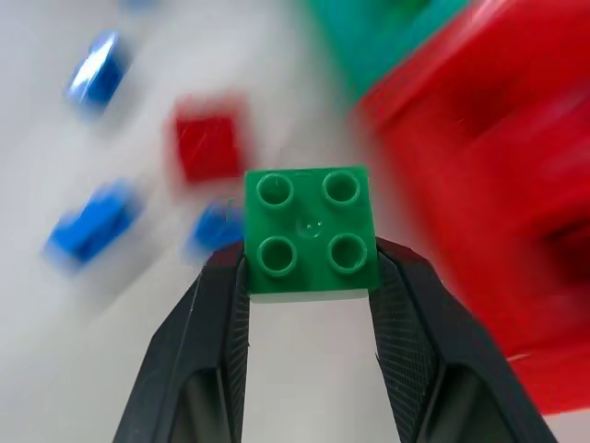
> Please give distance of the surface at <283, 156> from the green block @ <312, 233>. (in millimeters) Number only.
92
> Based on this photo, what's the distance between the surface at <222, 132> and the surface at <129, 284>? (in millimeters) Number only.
74
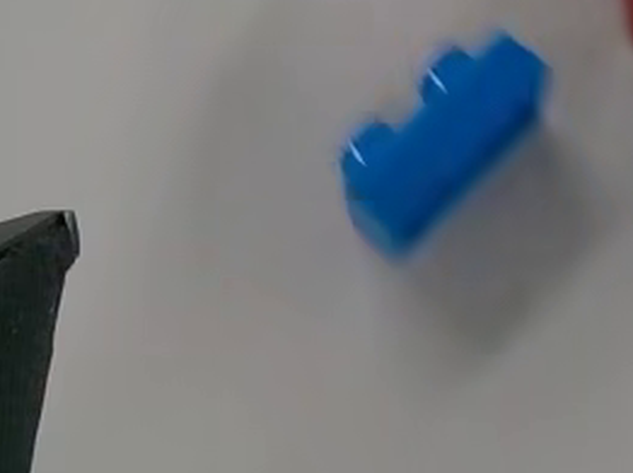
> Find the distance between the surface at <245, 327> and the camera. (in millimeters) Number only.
147
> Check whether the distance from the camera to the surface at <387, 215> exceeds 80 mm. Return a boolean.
True
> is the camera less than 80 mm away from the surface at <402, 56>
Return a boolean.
False
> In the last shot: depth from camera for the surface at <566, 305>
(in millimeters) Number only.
141
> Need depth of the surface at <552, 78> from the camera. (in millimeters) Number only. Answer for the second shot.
152
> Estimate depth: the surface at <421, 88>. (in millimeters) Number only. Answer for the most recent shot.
142
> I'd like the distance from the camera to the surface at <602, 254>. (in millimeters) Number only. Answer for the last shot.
142
